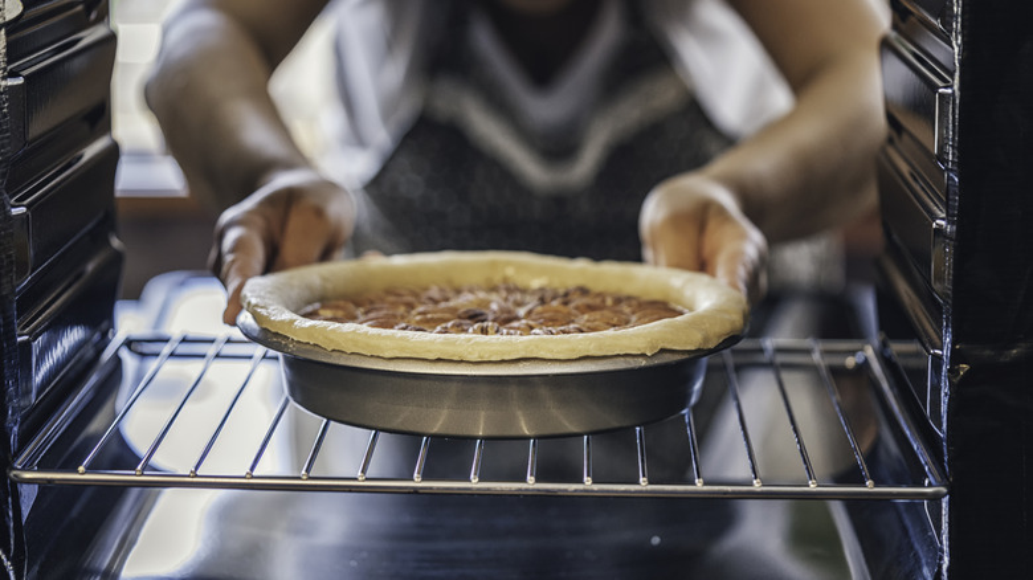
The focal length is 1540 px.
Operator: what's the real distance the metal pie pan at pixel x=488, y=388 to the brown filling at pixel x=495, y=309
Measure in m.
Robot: about 0.14 metres
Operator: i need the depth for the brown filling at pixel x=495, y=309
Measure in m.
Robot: about 0.82 metres
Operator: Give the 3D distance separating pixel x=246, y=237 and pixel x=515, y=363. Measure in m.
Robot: about 0.22 metres
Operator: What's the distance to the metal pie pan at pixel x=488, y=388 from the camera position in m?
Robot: about 0.68 metres
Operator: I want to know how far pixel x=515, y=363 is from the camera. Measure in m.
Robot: about 0.68 metres
